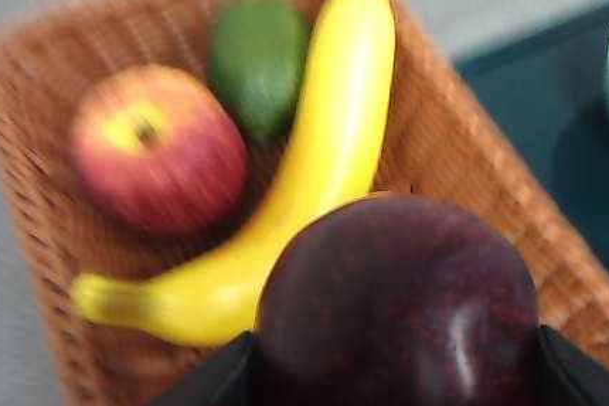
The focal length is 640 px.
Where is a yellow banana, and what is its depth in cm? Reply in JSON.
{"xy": [298, 171], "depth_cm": 28.3}
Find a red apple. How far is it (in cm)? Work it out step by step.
Pixel: (157, 147)
Edges: (94, 201), (221, 106)
Size in pixels = √((221 - 94)² + (201 - 106)²) = 159 px
Actual size ≈ 6.4 cm
Depth = focal length · actual size / size in pixels = 640 · 6.4 / 159 = 25.8 cm
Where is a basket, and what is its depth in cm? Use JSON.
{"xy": [528, 234], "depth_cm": 26.9}
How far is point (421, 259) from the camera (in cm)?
10.9
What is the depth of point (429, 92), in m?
0.304
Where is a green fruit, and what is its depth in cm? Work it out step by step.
Pixel: (258, 64)
Edges: (206, 62), (302, 76)
Size in pixels = √((302 - 206)² + (76 - 62)²) = 97 px
Actual size ≈ 4.6 cm
Depth = focal length · actual size / size in pixels = 640 · 4.6 / 97 = 30.4 cm
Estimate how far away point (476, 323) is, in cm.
10.6
